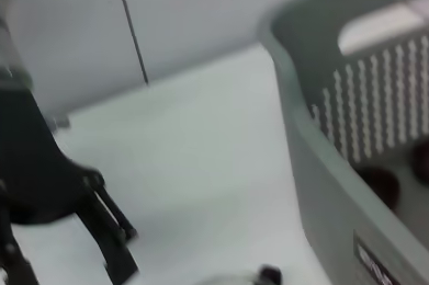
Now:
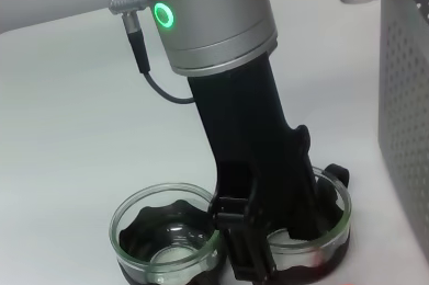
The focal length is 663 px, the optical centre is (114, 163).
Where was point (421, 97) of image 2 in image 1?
[333, 201]
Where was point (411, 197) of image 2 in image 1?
out of view
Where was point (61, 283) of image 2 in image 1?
out of view
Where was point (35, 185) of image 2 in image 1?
out of view
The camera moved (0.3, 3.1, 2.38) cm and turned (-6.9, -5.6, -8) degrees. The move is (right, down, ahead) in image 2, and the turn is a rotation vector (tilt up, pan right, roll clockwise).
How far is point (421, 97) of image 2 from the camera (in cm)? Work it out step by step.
Match in image 1: (333, 201)
Lens distortion: small
With the camera's turn undone = (333, 201) rotated by (6.9, 5.6, 8) degrees = (405, 157)
Disparity in y = 157 - 97 = 60 px
Pixels from centre = 157 - 163 = -6 px
Depth = (focal length * move down - pixels from centre * move ahead) / disparity = (663 * 3.1 - (-6) * 2.38) / 60 = (2055.3 - (-14.28)) / 60 = 2069.58 / 60 = 34.5 cm
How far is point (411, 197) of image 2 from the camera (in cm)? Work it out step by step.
Match in image 1: out of view, so can't triangulate
Depth by eye ≈ 41.1 cm
